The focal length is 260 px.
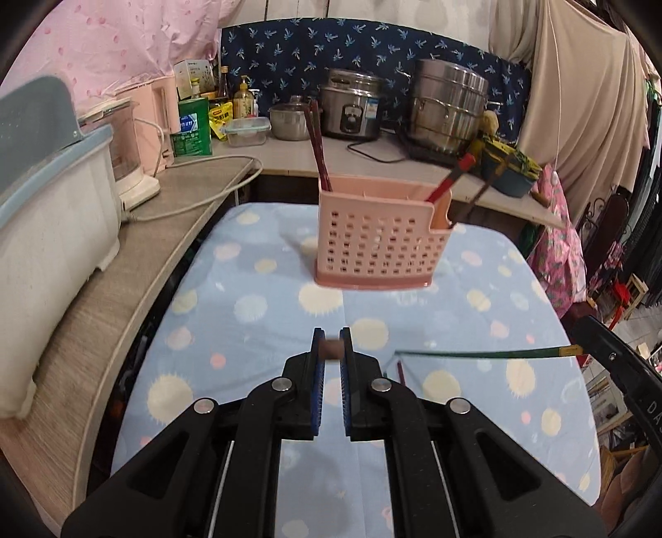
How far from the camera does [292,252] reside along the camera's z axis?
1.363 ft

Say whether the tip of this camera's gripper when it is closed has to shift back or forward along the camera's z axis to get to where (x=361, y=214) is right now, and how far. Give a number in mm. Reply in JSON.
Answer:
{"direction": "forward", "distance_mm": 159}

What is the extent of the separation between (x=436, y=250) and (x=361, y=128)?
0.65 m

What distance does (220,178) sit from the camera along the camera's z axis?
0.47m

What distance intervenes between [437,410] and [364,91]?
90.4cm

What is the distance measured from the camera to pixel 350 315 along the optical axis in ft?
1.09

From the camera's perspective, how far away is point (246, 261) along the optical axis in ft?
1.28

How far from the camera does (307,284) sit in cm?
36.9

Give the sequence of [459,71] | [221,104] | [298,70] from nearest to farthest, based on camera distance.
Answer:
[459,71] < [221,104] < [298,70]

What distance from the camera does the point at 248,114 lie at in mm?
834

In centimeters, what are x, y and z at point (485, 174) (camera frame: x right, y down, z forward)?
(54.5, -33.2, 73.7)

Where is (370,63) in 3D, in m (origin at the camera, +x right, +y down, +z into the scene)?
(0.161, -0.863, 0.808)

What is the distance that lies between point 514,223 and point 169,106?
3.719 ft

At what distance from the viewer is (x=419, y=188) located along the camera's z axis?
33.2cm

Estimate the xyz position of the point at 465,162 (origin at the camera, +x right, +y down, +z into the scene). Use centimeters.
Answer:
(15.3, -12.1, 24.5)

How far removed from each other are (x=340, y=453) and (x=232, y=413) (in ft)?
0.64

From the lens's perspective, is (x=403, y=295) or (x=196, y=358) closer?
(x=196, y=358)

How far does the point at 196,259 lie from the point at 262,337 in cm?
19.2

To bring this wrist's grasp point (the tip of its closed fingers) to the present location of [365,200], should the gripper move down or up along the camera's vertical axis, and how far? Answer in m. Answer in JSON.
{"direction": "up", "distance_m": 0.109}

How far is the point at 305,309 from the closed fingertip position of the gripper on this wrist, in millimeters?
208

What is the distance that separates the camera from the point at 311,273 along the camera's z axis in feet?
1.26

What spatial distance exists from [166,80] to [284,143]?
45.2cm

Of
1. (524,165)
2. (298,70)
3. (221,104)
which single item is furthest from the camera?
(298,70)

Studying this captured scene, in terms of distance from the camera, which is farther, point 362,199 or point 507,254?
point 507,254

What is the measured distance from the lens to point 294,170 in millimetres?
593

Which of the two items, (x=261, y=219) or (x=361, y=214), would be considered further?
(x=261, y=219)

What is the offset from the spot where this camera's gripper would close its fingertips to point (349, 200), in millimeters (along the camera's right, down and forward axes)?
(20, -110, 146)
